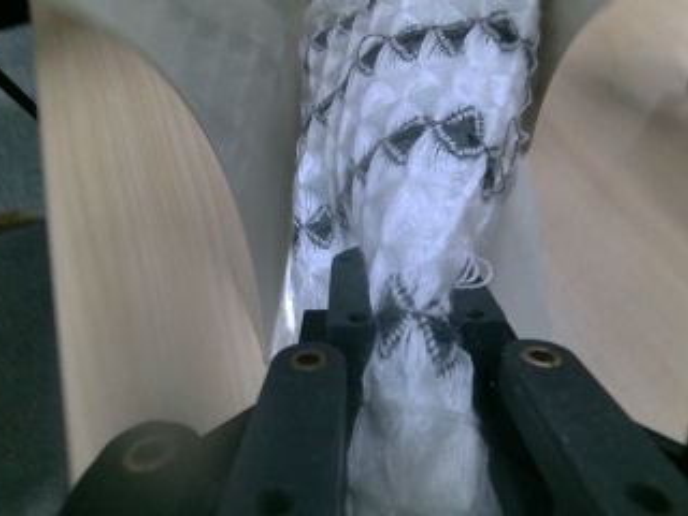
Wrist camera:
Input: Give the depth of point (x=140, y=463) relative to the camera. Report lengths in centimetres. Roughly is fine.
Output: About 6 centimetres from the camera.
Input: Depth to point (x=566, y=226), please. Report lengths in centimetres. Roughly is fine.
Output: Somewhere near 16 centimetres.
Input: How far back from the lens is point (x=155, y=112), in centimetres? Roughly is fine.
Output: I'd say 21 centimetres.
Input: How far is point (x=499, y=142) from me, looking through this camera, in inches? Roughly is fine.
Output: It's 3 inches away.
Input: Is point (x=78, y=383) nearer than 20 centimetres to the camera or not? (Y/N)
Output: Y
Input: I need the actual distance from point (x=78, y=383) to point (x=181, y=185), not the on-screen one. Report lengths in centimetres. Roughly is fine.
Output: The distance is about 8 centimetres.
